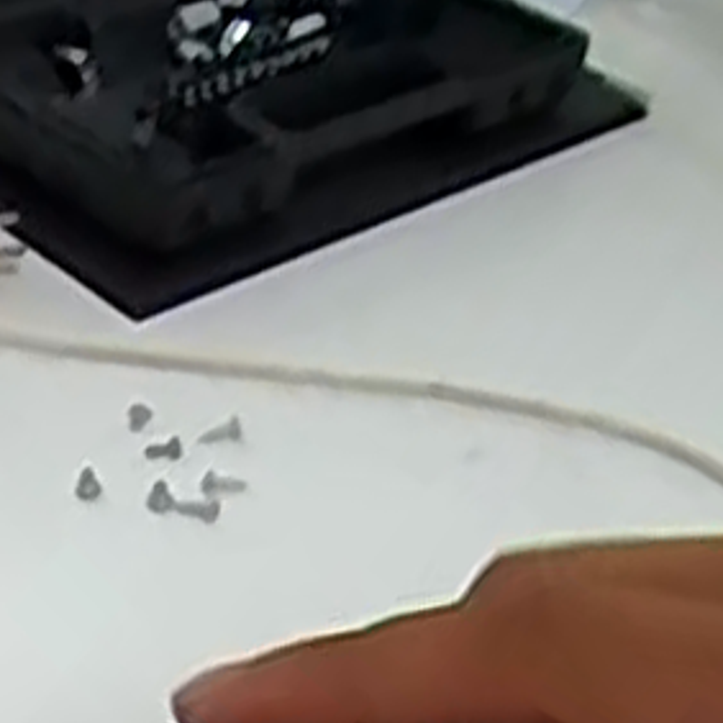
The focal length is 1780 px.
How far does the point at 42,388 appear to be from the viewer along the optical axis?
544 mm

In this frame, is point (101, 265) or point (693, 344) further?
point (693, 344)

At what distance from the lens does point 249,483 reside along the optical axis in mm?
502

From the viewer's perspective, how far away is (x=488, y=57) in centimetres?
70.6

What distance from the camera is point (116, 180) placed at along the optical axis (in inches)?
24.00

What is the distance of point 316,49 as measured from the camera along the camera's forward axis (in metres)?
0.662

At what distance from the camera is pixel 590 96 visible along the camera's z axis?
70.9cm

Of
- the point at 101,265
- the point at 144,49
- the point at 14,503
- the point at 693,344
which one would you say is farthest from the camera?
the point at 693,344

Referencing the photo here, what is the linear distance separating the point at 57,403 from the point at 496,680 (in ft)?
1.223

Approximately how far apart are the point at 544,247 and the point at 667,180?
11.5 cm

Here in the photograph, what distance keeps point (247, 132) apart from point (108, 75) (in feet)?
0.379

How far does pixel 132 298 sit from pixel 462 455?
0.450 feet

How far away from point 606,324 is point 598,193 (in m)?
0.110

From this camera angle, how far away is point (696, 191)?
737 mm

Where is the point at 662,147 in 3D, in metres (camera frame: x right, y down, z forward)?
(0.116, -0.082, 0.713)

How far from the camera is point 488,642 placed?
180mm

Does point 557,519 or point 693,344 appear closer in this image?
point 557,519

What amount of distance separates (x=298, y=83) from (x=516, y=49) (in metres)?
0.086

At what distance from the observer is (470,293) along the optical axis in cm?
90.2

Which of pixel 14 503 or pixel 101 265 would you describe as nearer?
pixel 14 503

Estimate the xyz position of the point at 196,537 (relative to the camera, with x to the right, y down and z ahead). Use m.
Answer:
(-0.046, 0.048, 0.488)

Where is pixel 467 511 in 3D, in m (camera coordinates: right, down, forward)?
(0.030, 0.042, 0.505)

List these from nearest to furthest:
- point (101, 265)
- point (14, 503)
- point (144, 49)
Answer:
point (14, 503)
point (101, 265)
point (144, 49)
